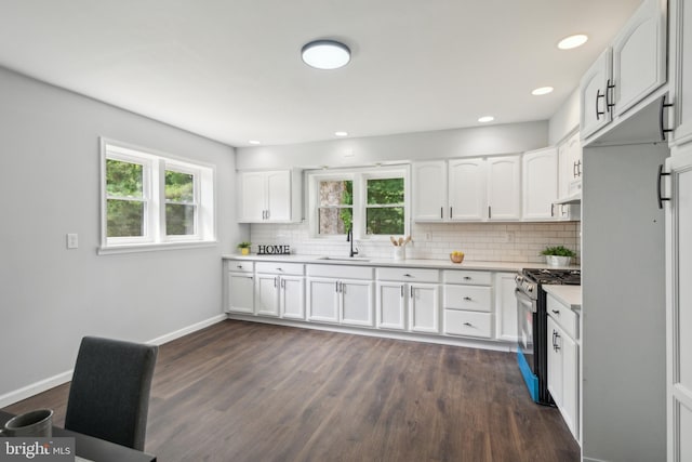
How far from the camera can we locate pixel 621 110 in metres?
1.47

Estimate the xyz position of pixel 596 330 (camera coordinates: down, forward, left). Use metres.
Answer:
(0.52, 1.76, -1.30)

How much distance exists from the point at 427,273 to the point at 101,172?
346 cm

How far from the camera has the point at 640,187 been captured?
173cm

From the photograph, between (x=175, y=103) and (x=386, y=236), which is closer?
(x=175, y=103)

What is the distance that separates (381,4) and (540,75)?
1593mm

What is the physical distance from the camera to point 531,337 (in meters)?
2.67

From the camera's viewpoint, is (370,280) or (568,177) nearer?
(568,177)

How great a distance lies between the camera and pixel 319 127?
405 centimetres

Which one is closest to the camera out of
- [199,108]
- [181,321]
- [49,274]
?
[49,274]

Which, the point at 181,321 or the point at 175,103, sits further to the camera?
the point at 181,321

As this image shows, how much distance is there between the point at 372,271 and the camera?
13.5ft

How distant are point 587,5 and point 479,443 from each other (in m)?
2.58

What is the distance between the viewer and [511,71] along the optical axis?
103 inches

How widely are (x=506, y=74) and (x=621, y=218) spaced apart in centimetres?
149

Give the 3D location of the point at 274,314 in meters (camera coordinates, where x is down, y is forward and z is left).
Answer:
(1.12, 4.56, 0.96)

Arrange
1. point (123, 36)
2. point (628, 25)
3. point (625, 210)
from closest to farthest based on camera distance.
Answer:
point (628, 25), point (625, 210), point (123, 36)

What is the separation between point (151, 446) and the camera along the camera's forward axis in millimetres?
2059

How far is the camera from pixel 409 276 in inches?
155

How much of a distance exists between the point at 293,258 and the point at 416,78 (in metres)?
2.78

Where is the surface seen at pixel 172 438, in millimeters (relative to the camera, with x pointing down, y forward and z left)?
(1303, 2133, 1089)

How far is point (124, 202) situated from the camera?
142 inches

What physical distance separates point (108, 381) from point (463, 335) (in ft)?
11.1
